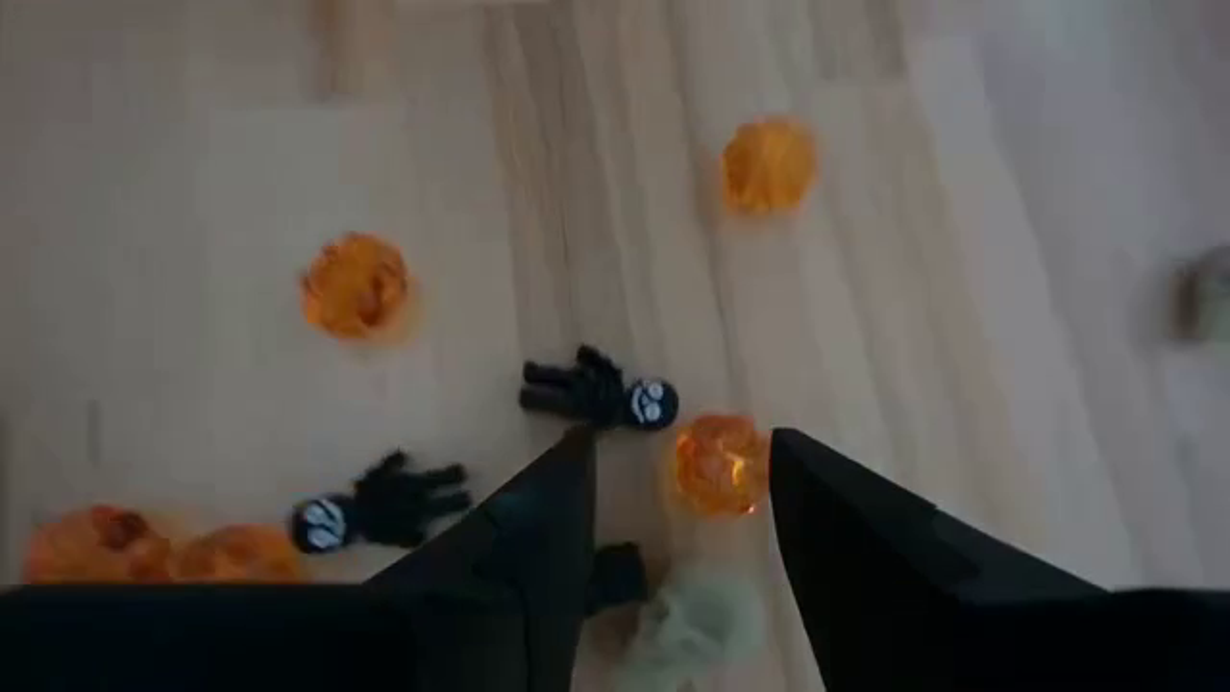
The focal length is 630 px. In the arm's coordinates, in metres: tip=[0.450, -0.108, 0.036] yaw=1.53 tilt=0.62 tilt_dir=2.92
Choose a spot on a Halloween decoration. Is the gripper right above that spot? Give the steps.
Halloween decoration: at (579, 393)
Going straight down, the gripper lands at: (647, 469)
Gap right in the image ≈ -0.017 m
Gap up in the image ≈ 0.015 m
Image right, in the arm's axes = (cos(yaw), sin(yaw)) = (cos(1.53), sin(1.53)) = (0.041, 0.999)
Image up, in the arm's axes = (-sin(yaw), cos(yaw)) = (-0.999, 0.041)
Move = gap right * image right + gap up * image up = -0.017 * (0.041, 0.999) + 0.015 * (-0.999, 0.041) = (-0.016, -0.016) m
Target = tip + move = (0.450, -0.108) + (-0.016, -0.016) = (0.434, -0.124) m
Distance to move = sqrt((-0.016)^2 + (-0.016)^2) = 0.023 m
Lined up (within 0.02 m)? 0.023 >= 0.02, so no
